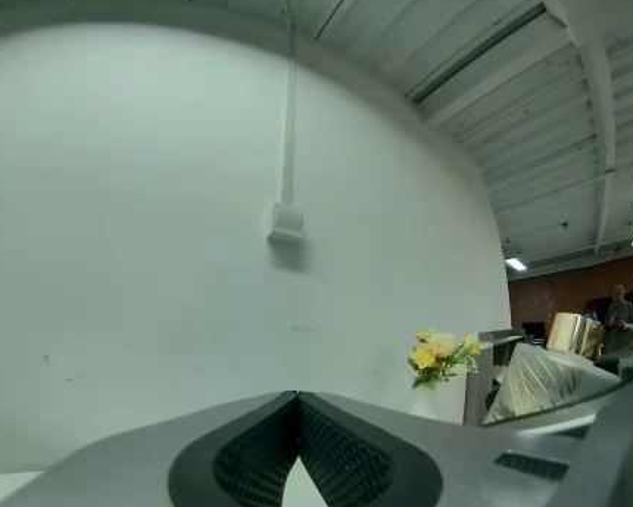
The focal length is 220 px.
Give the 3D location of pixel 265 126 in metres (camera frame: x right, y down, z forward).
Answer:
(-0.154, -0.410, 0.662)

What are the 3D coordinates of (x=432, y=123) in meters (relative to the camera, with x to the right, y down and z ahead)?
(0.822, -0.942, 1.426)

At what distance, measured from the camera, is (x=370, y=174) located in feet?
2.81

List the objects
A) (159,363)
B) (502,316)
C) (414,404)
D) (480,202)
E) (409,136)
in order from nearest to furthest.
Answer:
(159,363) → (414,404) → (409,136) → (502,316) → (480,202)

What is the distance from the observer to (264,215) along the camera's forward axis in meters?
0.57

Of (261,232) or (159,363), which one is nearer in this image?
(159,363)

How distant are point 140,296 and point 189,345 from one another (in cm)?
14.4

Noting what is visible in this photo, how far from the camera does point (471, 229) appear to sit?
1326 millimetres

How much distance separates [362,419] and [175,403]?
473 mm

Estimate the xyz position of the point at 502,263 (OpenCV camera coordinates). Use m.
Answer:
(1.572, 0.034, 1.603)

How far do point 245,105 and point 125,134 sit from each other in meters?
0.37

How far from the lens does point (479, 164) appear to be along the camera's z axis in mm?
1987

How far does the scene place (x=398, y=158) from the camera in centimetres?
102.3

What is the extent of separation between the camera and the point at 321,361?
53.6 cm

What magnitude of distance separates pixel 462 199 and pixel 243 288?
4.973 ft

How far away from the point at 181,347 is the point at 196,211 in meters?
0.31

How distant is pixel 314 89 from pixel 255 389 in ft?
3.62

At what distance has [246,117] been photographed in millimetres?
635

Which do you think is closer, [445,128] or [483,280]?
[483,280]

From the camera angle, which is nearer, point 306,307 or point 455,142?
point 306,307

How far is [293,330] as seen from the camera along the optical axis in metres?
0.52

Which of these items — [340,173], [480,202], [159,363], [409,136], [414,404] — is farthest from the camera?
[480,202]

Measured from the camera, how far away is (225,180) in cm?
54.1
